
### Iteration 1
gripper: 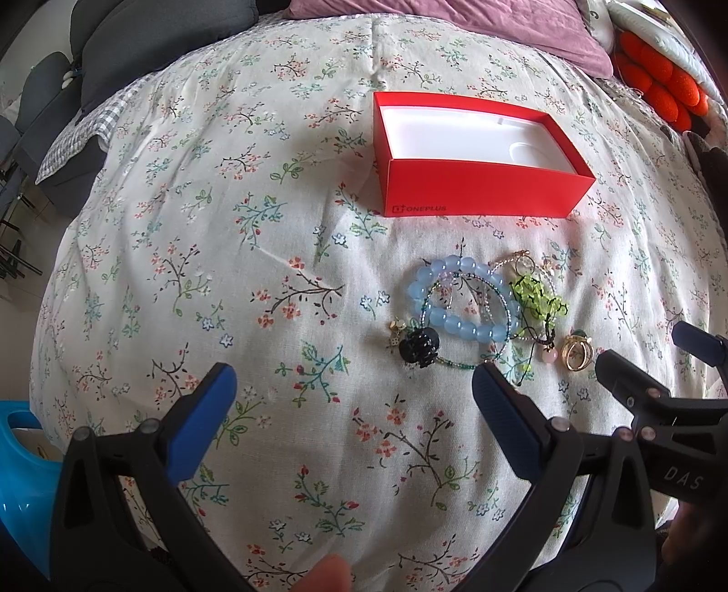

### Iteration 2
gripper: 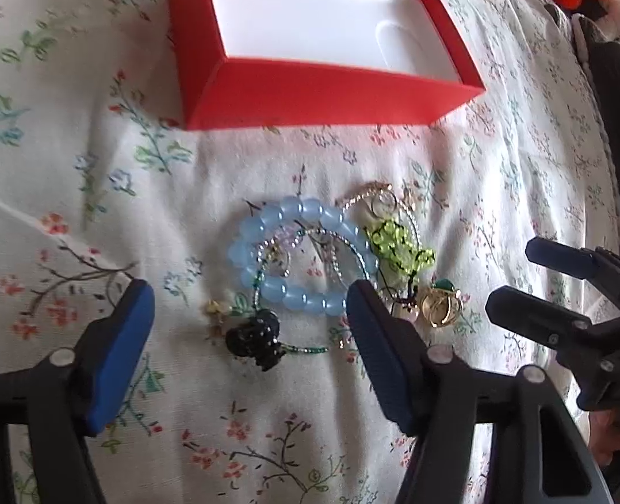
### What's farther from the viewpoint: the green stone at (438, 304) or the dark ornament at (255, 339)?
the green stone

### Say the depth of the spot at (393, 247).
19.4 cm

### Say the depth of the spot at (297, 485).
14.7 cm

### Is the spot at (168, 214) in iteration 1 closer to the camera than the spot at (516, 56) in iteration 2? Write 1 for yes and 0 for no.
1

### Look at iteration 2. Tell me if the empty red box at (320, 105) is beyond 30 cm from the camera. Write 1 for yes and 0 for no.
0

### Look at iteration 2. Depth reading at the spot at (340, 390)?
16.7 cm

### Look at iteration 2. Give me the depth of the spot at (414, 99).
17.9 cm

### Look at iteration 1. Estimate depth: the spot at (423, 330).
15.4 cm

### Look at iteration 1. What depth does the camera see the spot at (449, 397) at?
14.7 cm

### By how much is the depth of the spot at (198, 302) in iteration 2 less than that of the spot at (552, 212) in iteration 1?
5.2 cm

